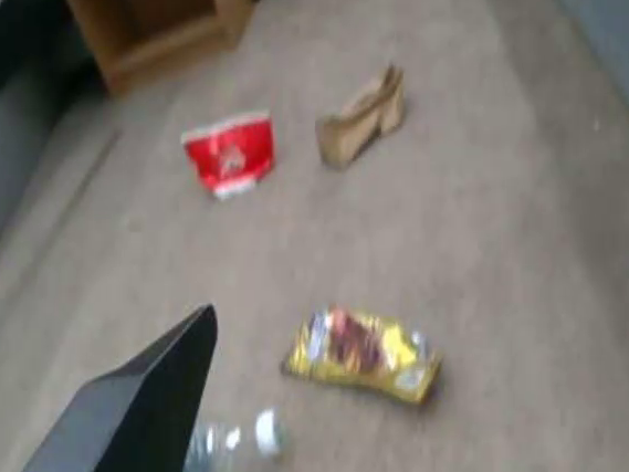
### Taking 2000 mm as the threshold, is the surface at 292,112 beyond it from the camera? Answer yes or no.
no

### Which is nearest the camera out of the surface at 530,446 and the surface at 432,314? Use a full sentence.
From the camera's viewpoint, the closer of the surface at 530,446 and the surface at 432,314 is the surface at 530,446.

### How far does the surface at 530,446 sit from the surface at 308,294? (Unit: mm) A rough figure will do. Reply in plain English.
Straight-line distance, the surface at 308,294 to the surface at 530,446: 339 mm.

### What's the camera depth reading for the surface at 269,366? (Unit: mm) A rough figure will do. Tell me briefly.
The surface at 269,366 is at a depth of 674 mm.

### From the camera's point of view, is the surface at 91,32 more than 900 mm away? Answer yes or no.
yes

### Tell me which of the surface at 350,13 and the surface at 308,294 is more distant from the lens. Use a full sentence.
As for the surface at 350,13 and the surface at 308,294, the farther away is the surface at 350,13.

